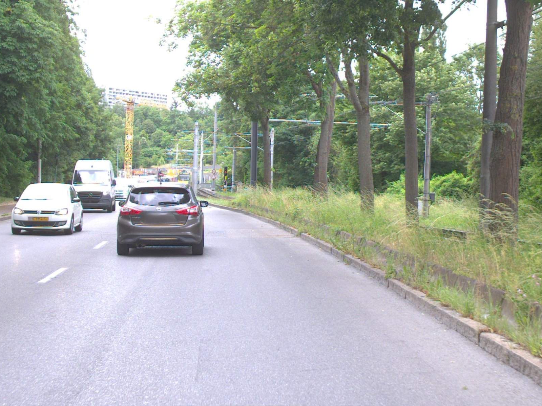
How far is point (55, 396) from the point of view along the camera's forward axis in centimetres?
821

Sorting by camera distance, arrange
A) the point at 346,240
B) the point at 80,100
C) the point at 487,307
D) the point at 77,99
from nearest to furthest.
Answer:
the point at 487,307
the point at 346,240
the point at 77,99
the point at 80,100

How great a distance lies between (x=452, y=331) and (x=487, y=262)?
2076mm

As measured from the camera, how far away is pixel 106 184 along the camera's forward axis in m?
56.1

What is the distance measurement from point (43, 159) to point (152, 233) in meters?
56.5

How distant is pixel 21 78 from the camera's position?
1969 inches

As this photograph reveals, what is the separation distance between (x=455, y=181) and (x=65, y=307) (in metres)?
63.8

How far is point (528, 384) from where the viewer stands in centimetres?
882

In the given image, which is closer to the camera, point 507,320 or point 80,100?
point 507,320

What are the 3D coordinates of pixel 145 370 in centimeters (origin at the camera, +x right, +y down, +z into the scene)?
(-102, 135, 943)

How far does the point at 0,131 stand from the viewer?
50685 millimetres

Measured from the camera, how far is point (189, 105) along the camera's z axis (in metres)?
61.7

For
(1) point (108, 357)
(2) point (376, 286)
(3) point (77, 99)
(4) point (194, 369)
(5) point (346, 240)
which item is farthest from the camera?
(3) point (77, 99)

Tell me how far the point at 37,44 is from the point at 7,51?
137 centimetres

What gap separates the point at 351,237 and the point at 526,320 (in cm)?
1619

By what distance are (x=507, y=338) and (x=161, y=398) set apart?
3606mm

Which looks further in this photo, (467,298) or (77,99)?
(77,99)

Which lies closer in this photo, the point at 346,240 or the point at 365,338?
the point at 365,338

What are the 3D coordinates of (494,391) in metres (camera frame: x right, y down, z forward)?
(1.64, 1.38, 8.53)

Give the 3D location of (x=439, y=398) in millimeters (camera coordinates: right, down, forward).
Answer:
(1206, 1398, 8345)

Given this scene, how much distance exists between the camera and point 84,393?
8.33 m

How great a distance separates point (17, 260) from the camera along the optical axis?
2150cm

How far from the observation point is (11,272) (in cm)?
1853
